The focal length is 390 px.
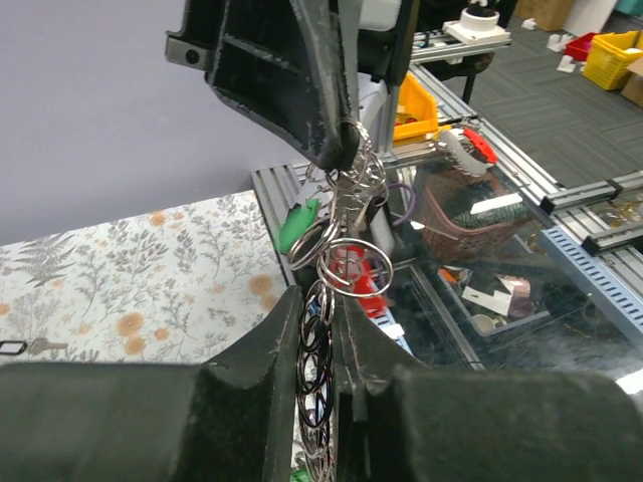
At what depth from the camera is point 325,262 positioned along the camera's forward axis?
0.411ft

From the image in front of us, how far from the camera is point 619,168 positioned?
7.162 feet

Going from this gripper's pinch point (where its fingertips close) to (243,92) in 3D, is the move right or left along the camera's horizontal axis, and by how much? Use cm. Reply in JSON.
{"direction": "left", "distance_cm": 3.0}

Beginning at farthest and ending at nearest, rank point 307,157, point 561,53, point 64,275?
1. point 561,53
2. point 64,275
3. point 307,157

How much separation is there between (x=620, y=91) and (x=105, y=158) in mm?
3416

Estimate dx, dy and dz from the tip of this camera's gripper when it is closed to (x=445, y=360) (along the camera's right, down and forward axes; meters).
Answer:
(0.173, 0.141, 0.393)

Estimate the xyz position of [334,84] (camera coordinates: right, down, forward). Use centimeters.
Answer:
(0.3, -5.3, 12.7)

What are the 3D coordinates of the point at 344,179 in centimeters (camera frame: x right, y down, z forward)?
(0.7, -2.3, 13.4)

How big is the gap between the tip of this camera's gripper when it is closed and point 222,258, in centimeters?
54.7

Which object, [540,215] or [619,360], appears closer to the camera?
[619,360]

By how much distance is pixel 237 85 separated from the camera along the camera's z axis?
0.167 metres

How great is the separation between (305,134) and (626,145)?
2927 millimetres

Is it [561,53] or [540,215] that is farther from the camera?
[561,53]

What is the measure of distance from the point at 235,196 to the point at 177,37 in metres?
0.622

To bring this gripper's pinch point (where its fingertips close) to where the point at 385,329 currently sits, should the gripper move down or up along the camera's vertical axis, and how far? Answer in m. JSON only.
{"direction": "down", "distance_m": 0.104}

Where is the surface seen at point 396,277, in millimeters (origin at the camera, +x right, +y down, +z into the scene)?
(118, 51, 641)

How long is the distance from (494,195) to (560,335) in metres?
0.315

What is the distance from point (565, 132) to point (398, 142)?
209.8 centimetres

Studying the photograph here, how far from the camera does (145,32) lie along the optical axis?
59.0 centimetres

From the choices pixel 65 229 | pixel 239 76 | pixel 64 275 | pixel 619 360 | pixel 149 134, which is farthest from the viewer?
pixel 65 229

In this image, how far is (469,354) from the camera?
0.549m

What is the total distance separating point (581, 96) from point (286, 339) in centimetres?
339.5

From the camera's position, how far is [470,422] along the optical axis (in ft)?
0.101

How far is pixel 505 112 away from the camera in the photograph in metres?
2.600

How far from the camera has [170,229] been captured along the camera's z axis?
718 millimetres

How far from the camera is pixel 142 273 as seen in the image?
64.8cm

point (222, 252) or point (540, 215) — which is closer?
point (222, 252)
